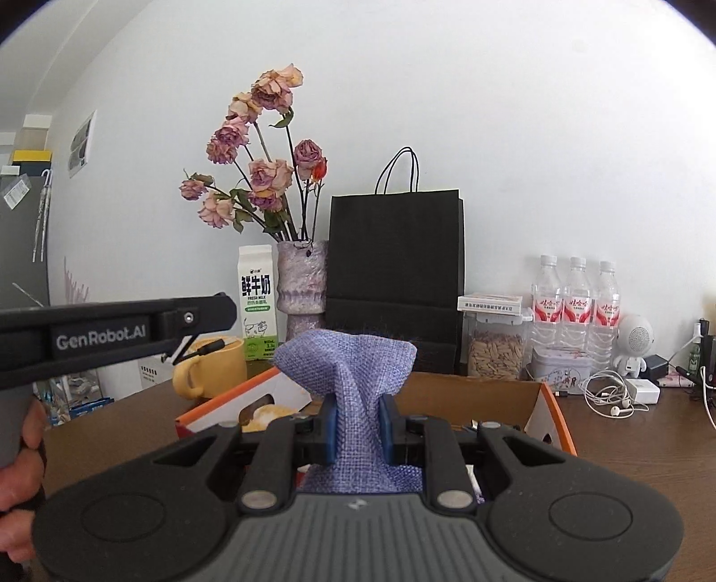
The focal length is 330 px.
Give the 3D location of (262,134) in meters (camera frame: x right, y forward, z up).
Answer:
(-0.253, 0.756, 0.499)

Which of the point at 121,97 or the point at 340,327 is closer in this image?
the point at 340,327

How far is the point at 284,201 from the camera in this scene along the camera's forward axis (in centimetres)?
58.7

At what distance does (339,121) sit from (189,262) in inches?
24.53

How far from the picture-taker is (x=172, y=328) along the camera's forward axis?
0.333ft

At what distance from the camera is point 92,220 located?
1.240m

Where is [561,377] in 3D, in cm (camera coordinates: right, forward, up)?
(33.2, 46.8, -8.9)

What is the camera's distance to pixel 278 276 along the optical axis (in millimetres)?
671

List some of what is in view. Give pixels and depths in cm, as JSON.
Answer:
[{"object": "purple woven pouch", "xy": [349, 372], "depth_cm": 14.1}, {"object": "brown desk", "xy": [627, 439], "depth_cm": 30.9}, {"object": "small white speaker", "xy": [633, 345], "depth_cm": 46.4}, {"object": "open cardboard box", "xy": [470, 390], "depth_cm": 38.0}]

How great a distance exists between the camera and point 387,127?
2.093 ft

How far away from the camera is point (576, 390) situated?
461 mm

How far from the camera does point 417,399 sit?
40.7 cm

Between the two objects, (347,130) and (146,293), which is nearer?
(347,130)

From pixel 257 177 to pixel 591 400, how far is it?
0.682 meters

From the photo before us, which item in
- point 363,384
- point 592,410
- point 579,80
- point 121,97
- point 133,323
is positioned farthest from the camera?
point 121,97

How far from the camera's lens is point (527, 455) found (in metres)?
0.073

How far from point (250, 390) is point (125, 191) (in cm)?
128.3

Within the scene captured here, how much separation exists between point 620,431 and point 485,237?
43.5 centimetres
